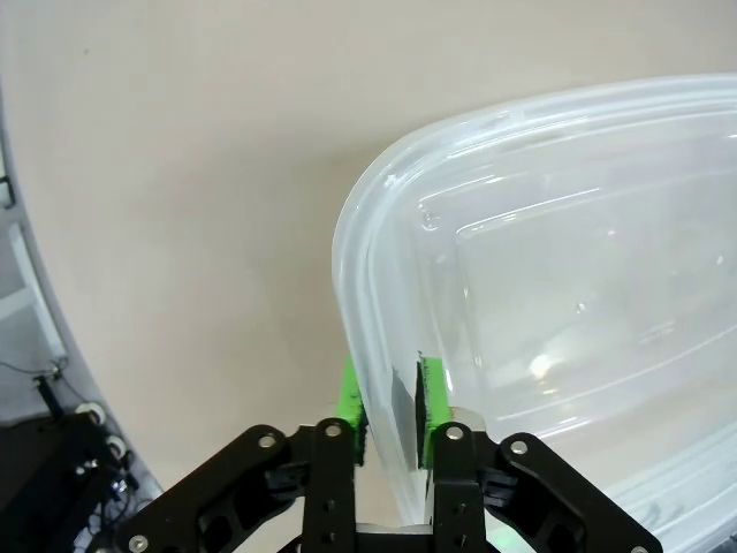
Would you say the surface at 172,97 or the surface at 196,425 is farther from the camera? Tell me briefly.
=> My answer is the surface at 196,425.
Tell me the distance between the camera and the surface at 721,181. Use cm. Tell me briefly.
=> It's roughly 18.2 cm from the lens.
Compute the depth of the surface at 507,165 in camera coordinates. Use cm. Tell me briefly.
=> 18.2 cm, roughly.
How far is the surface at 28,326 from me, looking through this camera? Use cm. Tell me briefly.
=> It's roughly 113.9 cm from the lens.
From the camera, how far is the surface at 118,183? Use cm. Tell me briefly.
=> Around 18.7 cm.
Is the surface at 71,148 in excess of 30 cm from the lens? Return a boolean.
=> false
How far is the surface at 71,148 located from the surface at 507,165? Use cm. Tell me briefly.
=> Roughly 22.9 cm.
